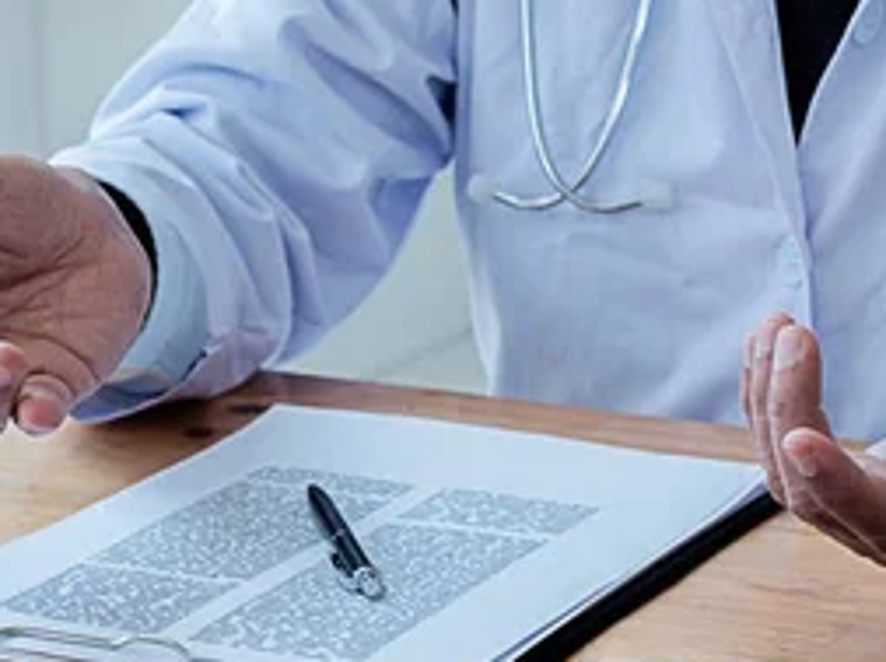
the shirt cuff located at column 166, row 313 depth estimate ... 1697 millimetres
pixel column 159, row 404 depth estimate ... 1730 millimetres
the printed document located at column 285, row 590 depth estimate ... 1464 millimetres
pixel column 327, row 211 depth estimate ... 1924 millimetres
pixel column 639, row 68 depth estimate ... 1898 millimetres
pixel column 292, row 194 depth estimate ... 1912 millimetres
